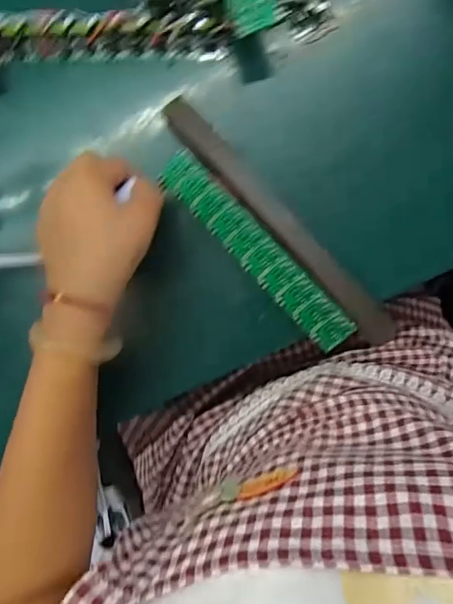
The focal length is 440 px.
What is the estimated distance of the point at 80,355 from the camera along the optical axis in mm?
274

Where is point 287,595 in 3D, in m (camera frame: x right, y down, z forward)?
(0.026, 0.126, 0.196)

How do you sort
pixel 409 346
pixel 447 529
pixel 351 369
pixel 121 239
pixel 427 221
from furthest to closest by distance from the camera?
pixel 409 346
pixel 351 369
pixel 427 221
pixel 121 239
pixel 447 529

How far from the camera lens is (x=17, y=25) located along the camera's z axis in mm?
329

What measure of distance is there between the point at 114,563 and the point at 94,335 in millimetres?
131

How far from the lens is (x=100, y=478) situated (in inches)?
27.49

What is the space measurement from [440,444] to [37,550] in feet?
0.915

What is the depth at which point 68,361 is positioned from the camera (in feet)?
0.885

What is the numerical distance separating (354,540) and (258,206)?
0.220 meters

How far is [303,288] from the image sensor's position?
336mm

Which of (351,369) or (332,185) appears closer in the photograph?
(332,185)

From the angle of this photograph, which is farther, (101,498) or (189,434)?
(101,498)

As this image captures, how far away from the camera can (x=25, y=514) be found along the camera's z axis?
297mm

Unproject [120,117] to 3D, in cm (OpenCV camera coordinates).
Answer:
(-9.2, -15.9, 37.0)

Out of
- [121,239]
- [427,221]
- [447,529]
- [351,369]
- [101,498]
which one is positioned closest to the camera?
[447,529]

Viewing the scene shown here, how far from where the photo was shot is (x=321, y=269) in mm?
331

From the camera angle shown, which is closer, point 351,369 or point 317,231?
point 317,231

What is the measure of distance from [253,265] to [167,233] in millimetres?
78

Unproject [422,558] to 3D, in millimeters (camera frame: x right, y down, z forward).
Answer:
(83, 109, 195)

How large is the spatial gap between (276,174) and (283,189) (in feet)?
0.039

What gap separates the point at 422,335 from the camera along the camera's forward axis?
1.471 ft

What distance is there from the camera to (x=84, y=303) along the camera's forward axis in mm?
274

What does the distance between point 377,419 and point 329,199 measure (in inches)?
6.23
